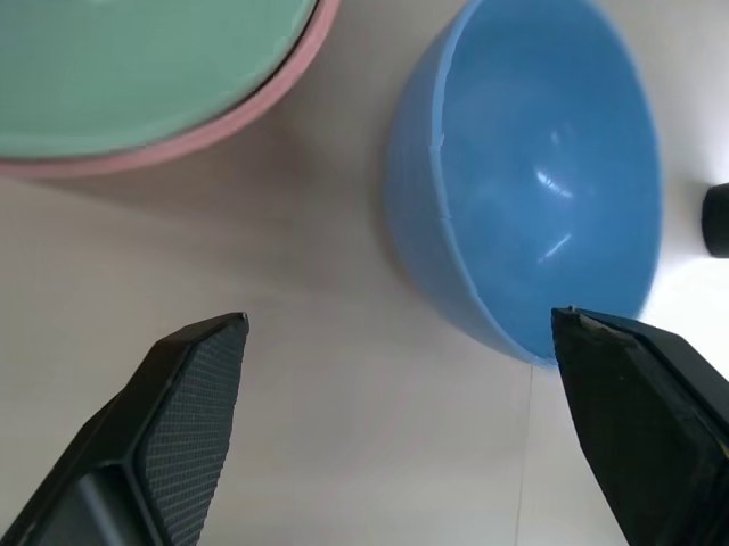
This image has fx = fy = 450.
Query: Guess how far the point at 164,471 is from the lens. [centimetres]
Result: 6.3 centimetres
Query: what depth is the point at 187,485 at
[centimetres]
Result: 7.0 centimetres
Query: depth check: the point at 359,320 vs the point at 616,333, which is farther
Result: the point at 359,320
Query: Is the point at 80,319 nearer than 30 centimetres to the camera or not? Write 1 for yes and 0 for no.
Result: 1
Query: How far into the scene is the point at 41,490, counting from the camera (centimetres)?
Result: 5.4 centimetres
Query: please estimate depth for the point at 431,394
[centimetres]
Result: 19.4 centimetres
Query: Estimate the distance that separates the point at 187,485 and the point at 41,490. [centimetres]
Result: 2.1 centimetres
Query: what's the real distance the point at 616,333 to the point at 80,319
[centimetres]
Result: 12.7 centimetres
